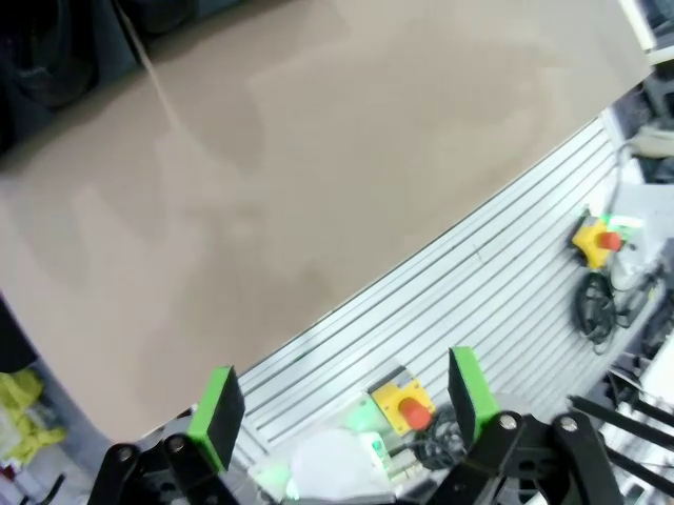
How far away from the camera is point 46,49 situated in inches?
7.65

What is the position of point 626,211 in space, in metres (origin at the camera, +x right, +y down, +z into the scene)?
(0.604, -0.099, 0.652)

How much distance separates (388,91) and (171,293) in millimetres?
337

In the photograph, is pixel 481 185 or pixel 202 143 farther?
pixel 481 185

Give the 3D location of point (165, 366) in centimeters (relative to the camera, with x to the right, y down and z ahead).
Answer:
(-19.8, 12.2, 38.8)

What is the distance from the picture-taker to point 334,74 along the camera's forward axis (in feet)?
1.32

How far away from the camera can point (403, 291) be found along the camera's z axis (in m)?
0.60

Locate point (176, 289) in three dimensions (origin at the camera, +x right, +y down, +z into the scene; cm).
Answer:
(-17.8, 3.4, 38.5)

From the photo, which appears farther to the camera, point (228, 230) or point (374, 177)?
point (374, 177)

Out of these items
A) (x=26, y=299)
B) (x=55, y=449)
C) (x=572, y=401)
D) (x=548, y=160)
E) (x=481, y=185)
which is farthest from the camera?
(x=55, y=449)

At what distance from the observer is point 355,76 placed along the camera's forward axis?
1.344 feet

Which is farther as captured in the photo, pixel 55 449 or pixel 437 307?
pixel 55 449

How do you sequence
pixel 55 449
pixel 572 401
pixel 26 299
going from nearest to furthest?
pixel 26 299
pixel 572 401
pixel 55 449

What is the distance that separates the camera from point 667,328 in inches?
73.65

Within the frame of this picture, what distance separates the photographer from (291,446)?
57.5 centimetres

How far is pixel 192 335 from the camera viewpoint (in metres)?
0.39

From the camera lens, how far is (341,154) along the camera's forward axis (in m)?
0.41

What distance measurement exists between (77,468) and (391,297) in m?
1.58

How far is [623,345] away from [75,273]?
44.23 inches

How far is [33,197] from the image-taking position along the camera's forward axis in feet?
1.08

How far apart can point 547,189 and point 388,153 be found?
41.5cm

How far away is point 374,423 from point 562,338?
44.4 cm
